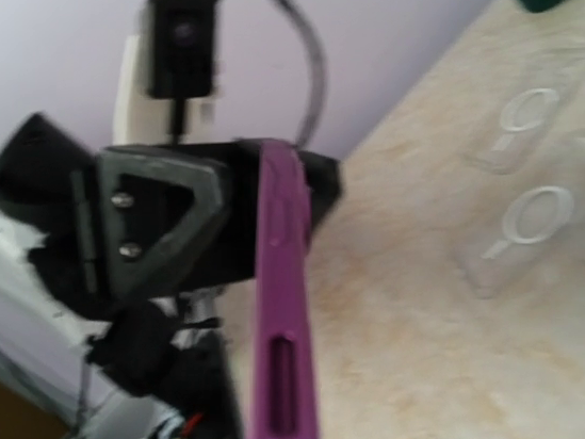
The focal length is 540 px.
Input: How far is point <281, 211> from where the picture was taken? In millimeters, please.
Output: about 103 millimeters
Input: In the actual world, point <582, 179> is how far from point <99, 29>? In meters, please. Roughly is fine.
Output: about 0.55 meters
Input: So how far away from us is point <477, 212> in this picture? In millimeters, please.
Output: about 456 millimeters
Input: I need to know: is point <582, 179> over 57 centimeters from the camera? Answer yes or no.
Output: no
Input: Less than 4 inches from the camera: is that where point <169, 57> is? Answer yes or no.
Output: no
